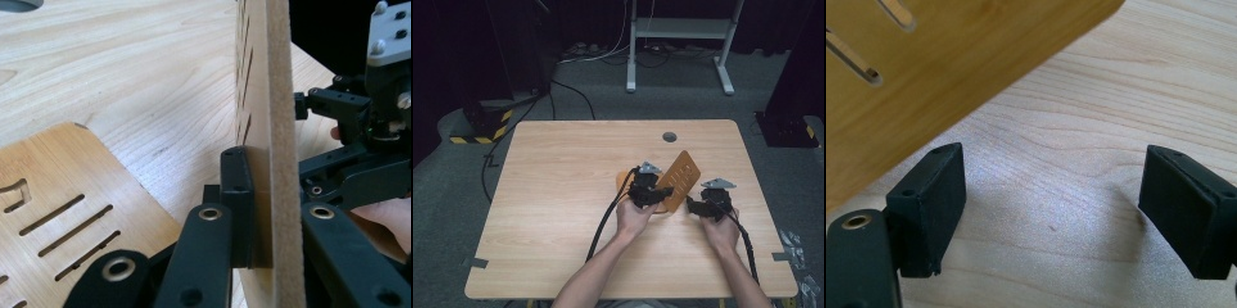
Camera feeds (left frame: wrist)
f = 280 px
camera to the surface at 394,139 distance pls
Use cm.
Depth: 14.6 cm.

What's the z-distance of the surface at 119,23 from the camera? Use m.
The surface at 119,23 sits about 0.276 m away.

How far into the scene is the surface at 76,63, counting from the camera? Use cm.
The depth is 23.0 cm.

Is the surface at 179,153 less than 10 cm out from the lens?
No

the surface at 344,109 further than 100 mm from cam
Yes

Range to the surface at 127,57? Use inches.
9.9 in or so.

